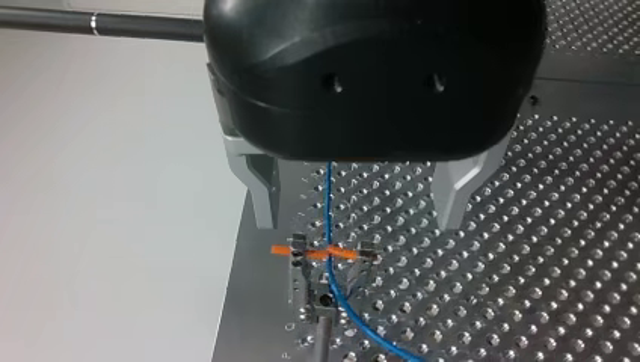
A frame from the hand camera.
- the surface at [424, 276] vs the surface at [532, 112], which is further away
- the surface at [532, 112]
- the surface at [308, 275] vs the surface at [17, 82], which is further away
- the surface at [17, 82]
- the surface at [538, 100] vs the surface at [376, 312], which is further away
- the surface at [538, 100]
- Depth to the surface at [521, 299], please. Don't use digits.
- thirty-five centimetres
